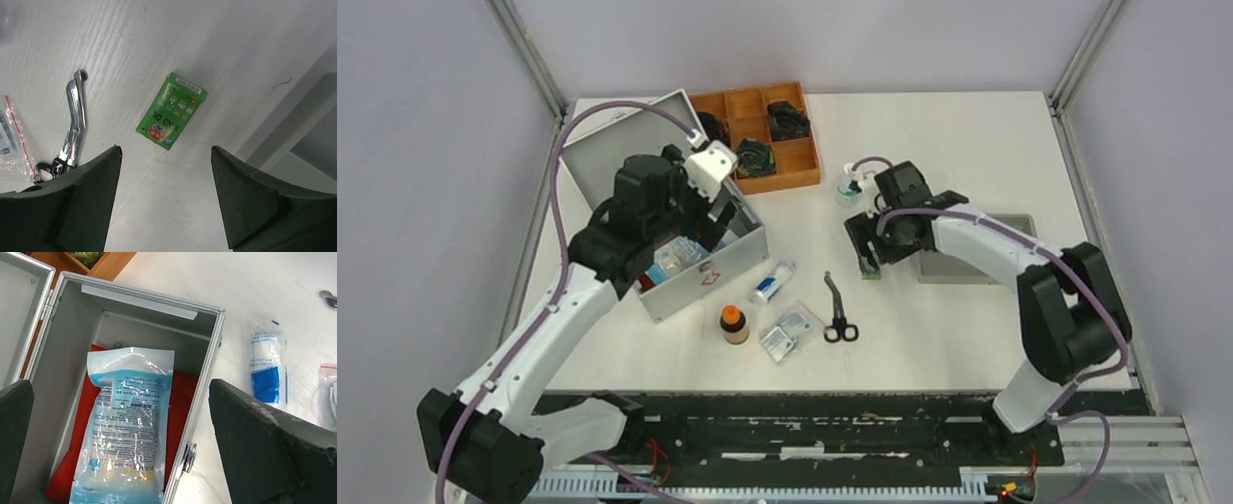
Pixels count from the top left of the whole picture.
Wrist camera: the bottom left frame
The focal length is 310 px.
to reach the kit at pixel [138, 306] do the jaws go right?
yep
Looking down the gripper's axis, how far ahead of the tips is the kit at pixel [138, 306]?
~128 mm
